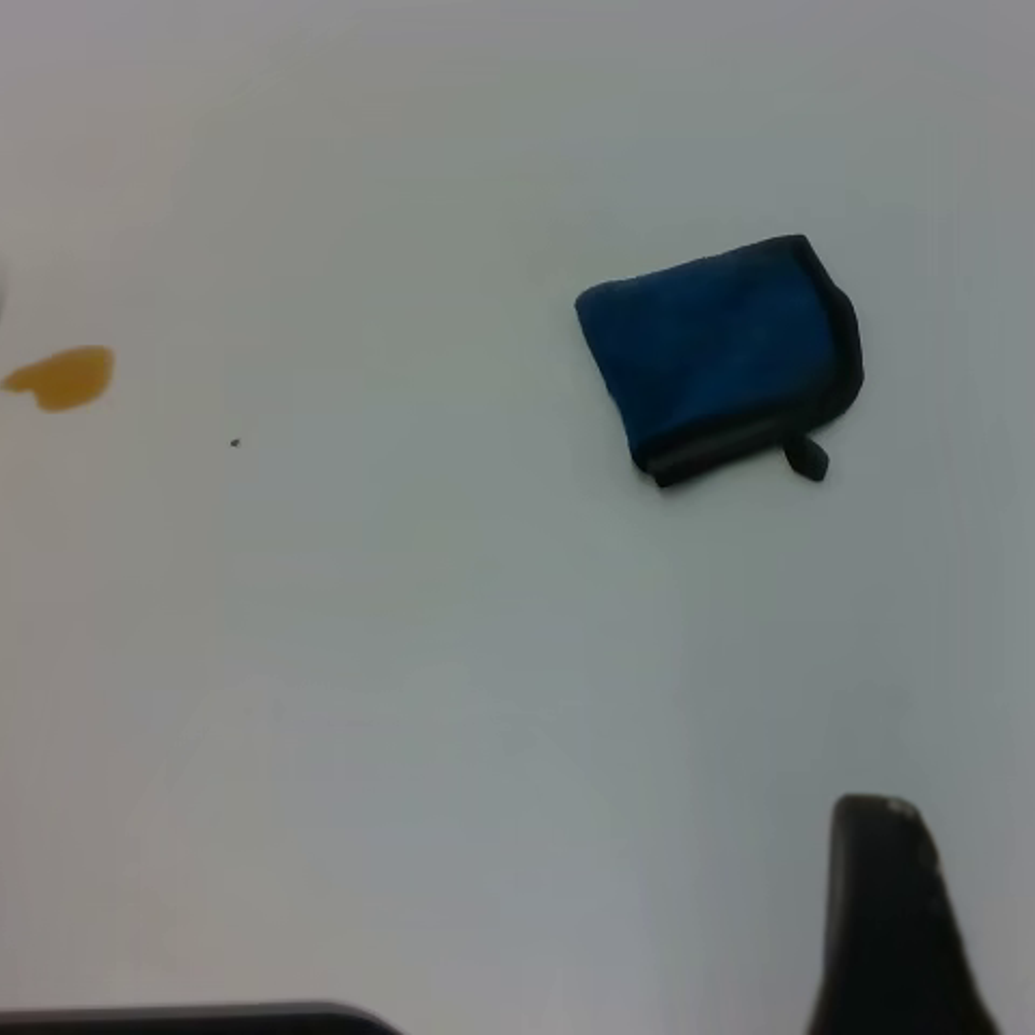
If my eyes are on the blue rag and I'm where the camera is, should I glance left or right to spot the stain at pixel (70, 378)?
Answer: Left
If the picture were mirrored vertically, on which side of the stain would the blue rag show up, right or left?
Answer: Right
